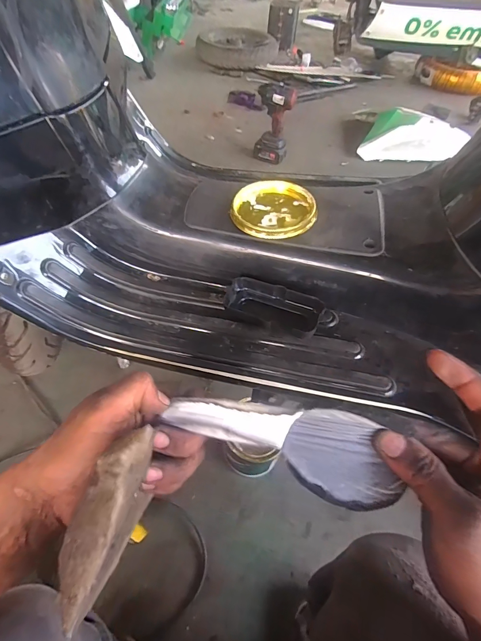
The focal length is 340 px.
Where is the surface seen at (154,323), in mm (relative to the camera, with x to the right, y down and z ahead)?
(-102, 4, 398)

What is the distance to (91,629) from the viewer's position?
0.259 m

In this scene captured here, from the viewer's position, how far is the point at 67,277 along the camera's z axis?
0.389 metres

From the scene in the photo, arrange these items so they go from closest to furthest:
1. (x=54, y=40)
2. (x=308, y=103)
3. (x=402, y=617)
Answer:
(x=402, y=617) < (x=54, y=40) < (x=308, y=103)

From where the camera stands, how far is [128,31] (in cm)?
147.1

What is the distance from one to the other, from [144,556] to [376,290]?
59.1 centimetres

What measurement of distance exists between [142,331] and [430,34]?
1.427 meters

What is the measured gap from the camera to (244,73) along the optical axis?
1800 mm

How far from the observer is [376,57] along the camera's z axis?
2000 millimetres

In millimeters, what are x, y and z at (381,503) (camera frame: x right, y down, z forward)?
(82, 107, 196)

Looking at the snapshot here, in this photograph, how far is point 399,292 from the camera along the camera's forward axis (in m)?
0.357

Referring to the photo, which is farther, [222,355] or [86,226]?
[86,226]

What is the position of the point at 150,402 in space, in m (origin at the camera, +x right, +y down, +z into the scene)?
(-0.059, 0.054, 0.220)

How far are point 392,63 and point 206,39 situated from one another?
3.592 feet

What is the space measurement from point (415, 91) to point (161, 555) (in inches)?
90.10

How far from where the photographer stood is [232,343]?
38.1 centimetres

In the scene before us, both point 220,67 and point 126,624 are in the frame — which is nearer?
point 126,624

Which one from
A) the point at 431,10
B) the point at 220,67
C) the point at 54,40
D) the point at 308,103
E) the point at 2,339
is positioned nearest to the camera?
the point at 54,40

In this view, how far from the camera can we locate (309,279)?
1.295ft

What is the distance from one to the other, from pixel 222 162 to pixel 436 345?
1272 millimetres

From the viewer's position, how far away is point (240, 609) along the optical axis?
520mm

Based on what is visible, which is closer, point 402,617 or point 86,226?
point 402,617

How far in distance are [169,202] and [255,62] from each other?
1844 millimetres
